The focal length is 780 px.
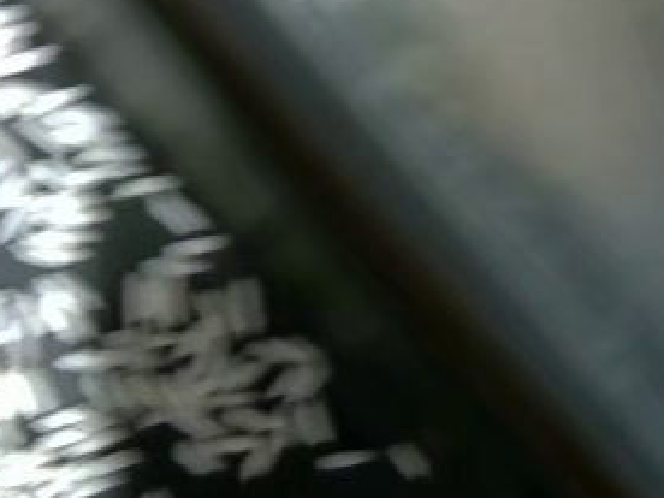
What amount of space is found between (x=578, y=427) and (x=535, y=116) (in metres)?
0.050

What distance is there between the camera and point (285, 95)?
11.3cm

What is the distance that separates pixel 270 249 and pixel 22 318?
3.2 centimetres

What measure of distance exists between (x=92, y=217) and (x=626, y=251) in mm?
81

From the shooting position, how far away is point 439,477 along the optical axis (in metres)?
0.117

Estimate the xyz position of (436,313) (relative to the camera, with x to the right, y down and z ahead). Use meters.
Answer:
(0.016, 0.010, 0.117)

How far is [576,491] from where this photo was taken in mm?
119

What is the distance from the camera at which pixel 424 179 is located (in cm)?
11.8

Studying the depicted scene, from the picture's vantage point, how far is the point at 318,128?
11.4 cm

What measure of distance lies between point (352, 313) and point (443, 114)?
0.110ft

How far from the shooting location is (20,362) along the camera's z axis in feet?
0.353

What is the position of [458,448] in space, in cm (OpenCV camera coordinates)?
(1.9, 3.0, 11.7)

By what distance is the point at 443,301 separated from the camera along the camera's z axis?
11.7 cm

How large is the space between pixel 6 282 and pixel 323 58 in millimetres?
51

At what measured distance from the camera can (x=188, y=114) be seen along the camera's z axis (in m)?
0.110

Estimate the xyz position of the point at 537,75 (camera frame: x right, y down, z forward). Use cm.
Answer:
(3.3, -2.8, 12.3)

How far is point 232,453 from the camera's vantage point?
11.3 centimetres
